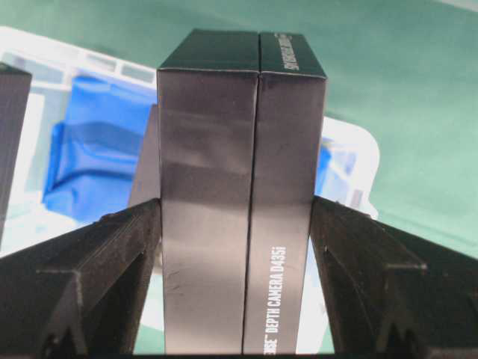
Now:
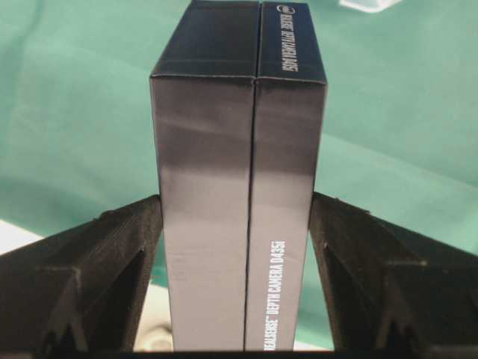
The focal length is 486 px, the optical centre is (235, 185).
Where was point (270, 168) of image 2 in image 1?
moved
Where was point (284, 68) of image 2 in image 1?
moved
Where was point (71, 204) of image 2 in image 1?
out of view
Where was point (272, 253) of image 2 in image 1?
moved
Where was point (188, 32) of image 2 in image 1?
moved
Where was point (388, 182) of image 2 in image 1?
out of view
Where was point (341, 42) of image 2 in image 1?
hidden
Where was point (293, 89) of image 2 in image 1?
moved
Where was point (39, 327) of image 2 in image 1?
on the gripper
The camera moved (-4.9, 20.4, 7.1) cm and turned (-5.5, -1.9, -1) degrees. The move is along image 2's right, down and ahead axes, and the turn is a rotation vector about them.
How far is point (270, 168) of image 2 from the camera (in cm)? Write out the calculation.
Same point in image 1: it moved, so can't triangulate
Estimated depth ≈ 13.6 cm
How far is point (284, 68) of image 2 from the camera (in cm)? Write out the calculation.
Same point in image 1: it moved, so can't triangulate
Estimated depth ≈ 12.7 cm
